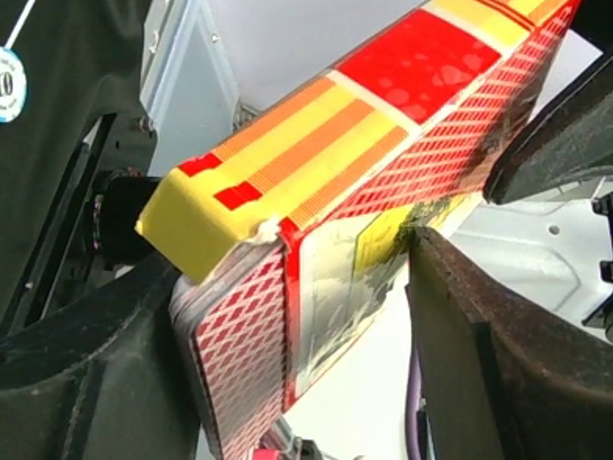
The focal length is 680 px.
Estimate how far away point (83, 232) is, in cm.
43.2
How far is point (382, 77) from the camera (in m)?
0.109
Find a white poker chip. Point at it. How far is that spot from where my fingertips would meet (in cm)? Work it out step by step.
Where the fingertips would meet: at (311, 235), depth ≈ 14.9 cm
White poker chip: at (0, 74), depth ≈ 35.9 cm
Forward = object depth − fingertip depth = 35.9 − 14.9 = 21.0 cm
Right of the fingertips ≈ -16.9 cm
Down from the fingertips ≈ -6.1 cm
Distance = √(forward² + right² + down²) = √(21.0² + (-16.9)² + (-6.1)²) = 27.6 cm
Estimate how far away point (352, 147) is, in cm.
9.8
